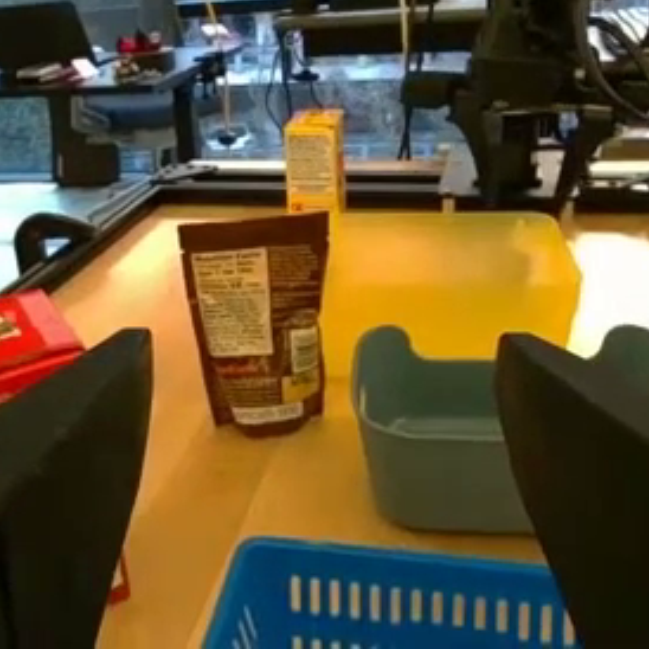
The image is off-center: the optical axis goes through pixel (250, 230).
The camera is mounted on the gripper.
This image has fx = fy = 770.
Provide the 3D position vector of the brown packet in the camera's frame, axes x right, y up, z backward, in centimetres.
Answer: 0.1, -1.5, -40.2
